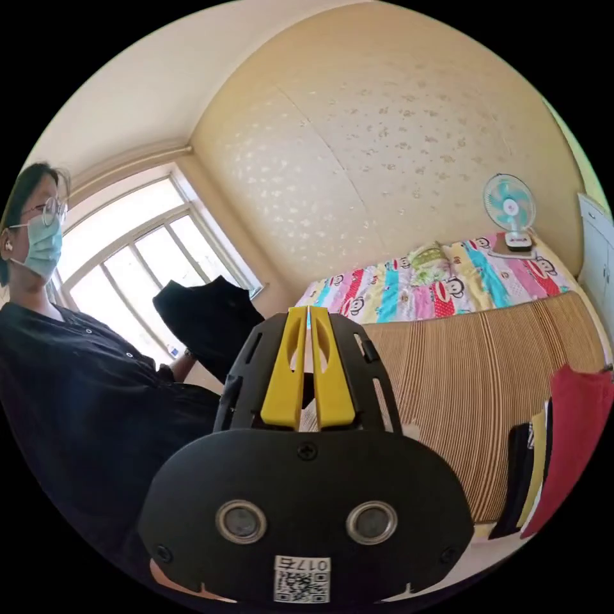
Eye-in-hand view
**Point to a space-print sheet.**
I don't see the space-print sheet anywhere in the frame.

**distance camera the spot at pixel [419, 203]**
about 1065 mm

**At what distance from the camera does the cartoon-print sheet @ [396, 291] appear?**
about 1136 mm

